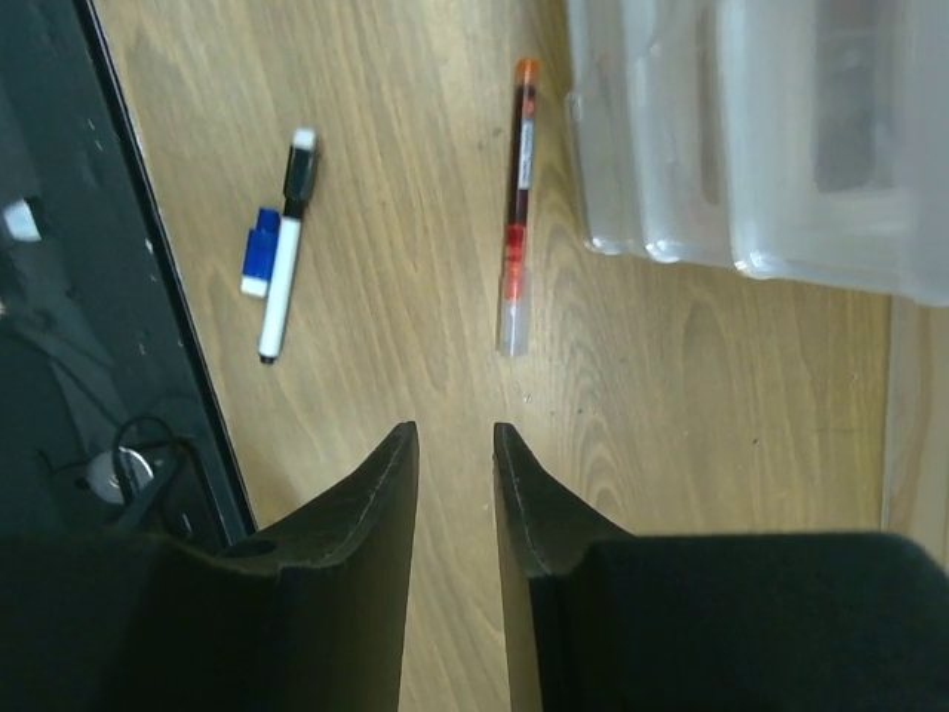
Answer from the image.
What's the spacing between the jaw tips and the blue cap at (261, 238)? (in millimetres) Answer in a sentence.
The separation between the fingertips and the blue cap at (261, 238) measures 170 millimetres.

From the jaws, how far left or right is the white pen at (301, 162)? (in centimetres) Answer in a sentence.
For the fingers to line up with the white pen at (301, 162), the hand should shift 7.2 centimetres to the left.

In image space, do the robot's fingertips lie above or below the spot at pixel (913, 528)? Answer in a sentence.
In the image, the robot's fingertips are above the spot at pixel (913, 528).

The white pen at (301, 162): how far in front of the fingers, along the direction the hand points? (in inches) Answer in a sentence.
The white pen at (301, 162) lies ahead of the gripper tips, along the gripper axis, by 6.1 inches.

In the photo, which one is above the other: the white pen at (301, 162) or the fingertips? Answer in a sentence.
In the photo, the white pen at (301, 162) is above the fingertips.

